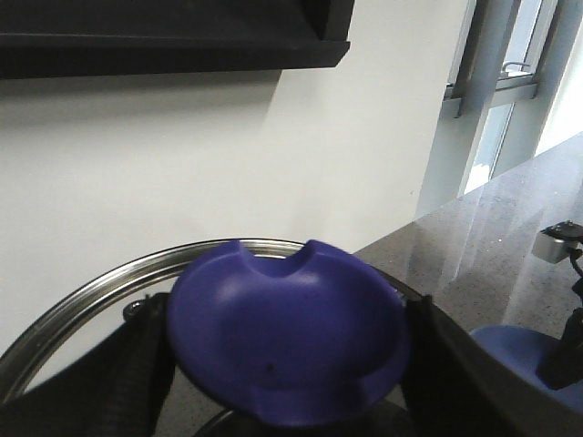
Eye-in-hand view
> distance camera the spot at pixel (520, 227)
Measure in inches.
around 33.6 in
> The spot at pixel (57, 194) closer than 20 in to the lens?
yes
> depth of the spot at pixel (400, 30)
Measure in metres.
around 0.572 m
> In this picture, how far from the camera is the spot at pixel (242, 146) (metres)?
around 0.447 m
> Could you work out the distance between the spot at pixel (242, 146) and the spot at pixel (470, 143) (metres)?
around 1.353 m
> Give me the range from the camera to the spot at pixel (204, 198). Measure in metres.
around 0.432 m
